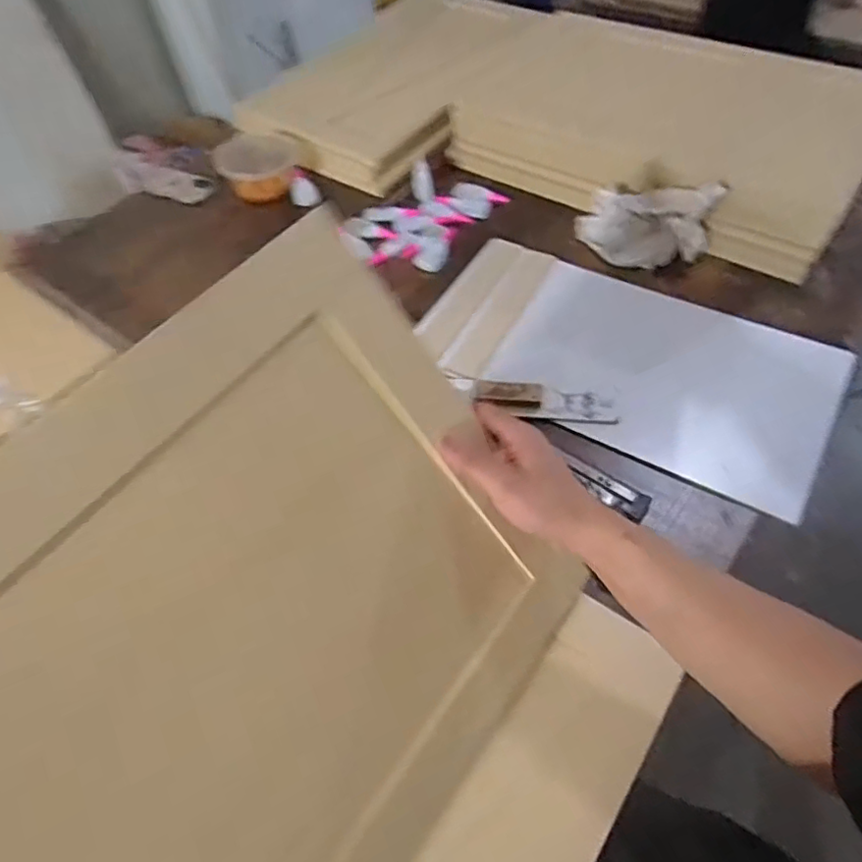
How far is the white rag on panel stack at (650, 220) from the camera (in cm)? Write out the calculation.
Opposite edges: (573, 225), (708, 219)
Physical span ≈ 21.4 cm
Span in pixels = √((708 - 573)² + (225 - 219)²) = 135 px
Focal length ≈ 580 px
Depth = focal length × physical span / span in pixels = 580 × 21.4 / 135 = 91.9 cm
